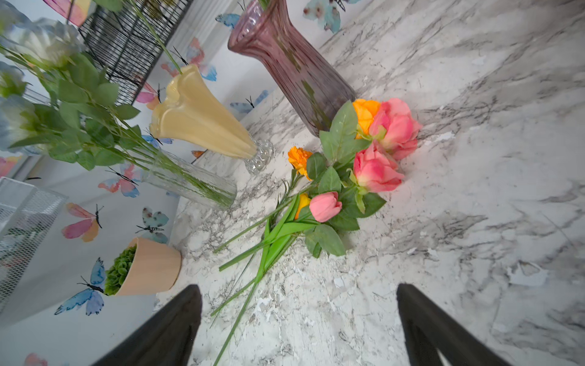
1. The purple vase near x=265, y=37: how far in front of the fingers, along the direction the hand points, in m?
around 0.226 metres
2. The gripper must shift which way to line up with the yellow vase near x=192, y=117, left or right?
left
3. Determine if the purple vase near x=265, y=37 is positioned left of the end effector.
yes
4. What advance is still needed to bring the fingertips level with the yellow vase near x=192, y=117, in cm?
around 29.7 centimetres
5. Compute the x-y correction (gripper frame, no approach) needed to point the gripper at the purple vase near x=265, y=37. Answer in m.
0.037 metres to the left; 0.122 metres up
